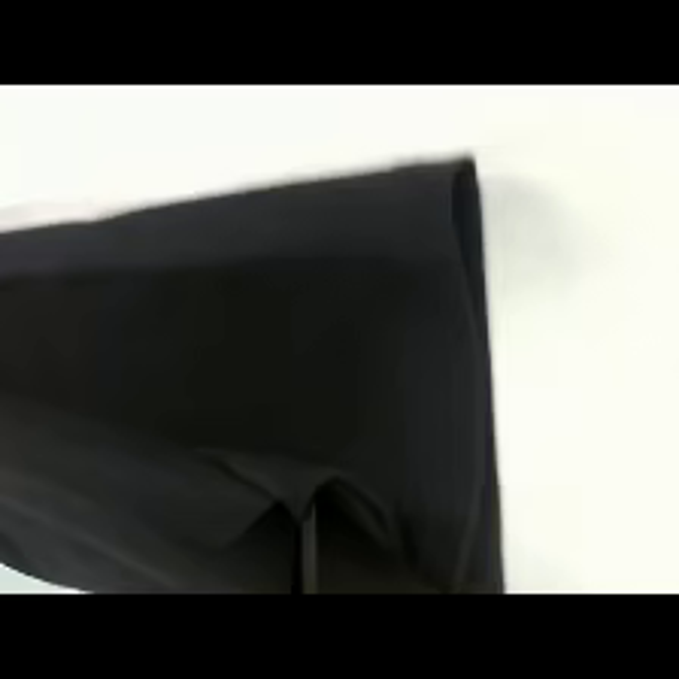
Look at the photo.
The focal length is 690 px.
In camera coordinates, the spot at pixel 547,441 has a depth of 20.1 cm.
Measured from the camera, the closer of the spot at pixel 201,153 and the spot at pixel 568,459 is the spot at pixel 568,459.
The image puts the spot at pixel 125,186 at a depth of 26.3 cm.
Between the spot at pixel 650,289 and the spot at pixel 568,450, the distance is 5.1 cm.
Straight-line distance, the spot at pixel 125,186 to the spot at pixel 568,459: 18.3 cm.
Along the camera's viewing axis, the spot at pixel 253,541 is 15.8 cm out.
